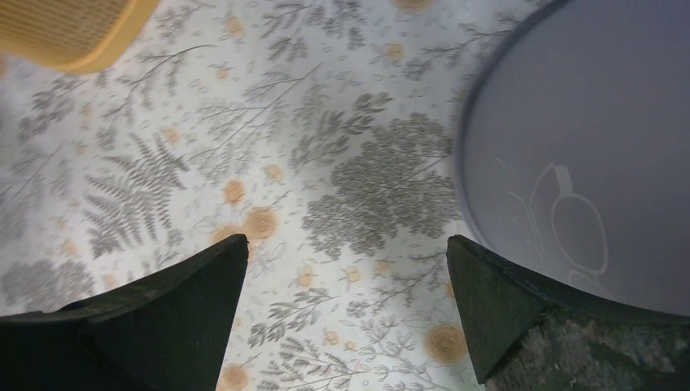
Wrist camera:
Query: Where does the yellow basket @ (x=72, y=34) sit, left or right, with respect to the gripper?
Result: left
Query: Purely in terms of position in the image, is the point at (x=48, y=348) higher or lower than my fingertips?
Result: lower
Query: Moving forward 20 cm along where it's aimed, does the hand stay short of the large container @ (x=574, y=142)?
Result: no
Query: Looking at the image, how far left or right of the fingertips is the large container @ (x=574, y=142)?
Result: right 17.5 cm
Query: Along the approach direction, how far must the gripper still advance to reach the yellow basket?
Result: 24.4 cm
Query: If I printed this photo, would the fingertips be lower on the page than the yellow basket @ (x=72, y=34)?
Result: yes
